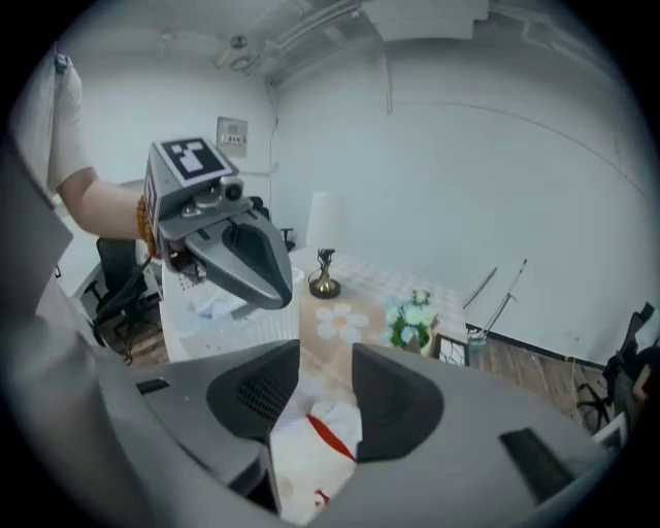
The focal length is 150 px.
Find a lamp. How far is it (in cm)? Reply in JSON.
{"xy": [324, 223], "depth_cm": 48.8}
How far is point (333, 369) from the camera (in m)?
0.335
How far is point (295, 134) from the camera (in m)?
1.788
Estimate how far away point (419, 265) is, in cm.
142.9
